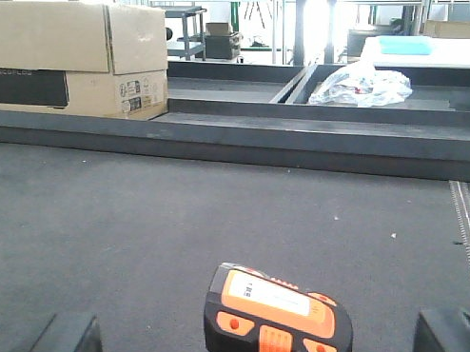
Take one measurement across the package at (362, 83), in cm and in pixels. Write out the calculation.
Physical size ≈ 29.7 cm
Edge pixels: (324, 81), (410, 87)
Apparent size = √((410 − 324)² + (87 − 81)²) = 86 px
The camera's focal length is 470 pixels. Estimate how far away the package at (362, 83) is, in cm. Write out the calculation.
Distance from the camera = focal length × physical size ÷ apparent size = 470 × 29.7 ÷ 86 = 162.3 cm
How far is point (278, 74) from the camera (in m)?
1.921
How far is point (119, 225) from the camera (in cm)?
76.5
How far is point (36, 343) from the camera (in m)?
0.095
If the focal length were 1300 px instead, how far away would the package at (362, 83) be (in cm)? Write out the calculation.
Distance from the camera = focal length × physical size ÷ apparent size = 1300 × 29.7 ÷ 86 = 449.0 cm
